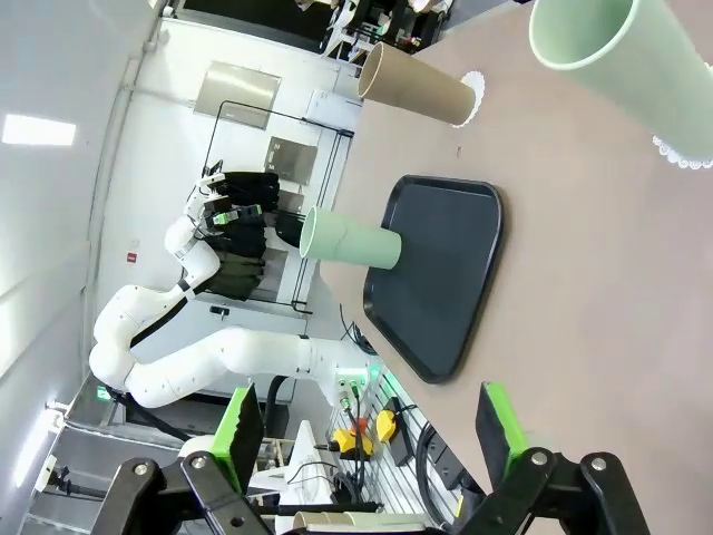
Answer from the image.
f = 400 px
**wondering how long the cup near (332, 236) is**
From one end to the other, the cup near (332, 236) is roughly 17.1 cm.

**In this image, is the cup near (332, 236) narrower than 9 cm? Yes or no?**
yes

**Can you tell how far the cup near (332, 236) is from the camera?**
The cup near (332, 236) sits 62.2 cm from the camera.

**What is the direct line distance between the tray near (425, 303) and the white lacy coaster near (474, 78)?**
The estimated distance from the white lacy coaster near (474, 78) to the tray near (425, 303) is 35.3 cm.

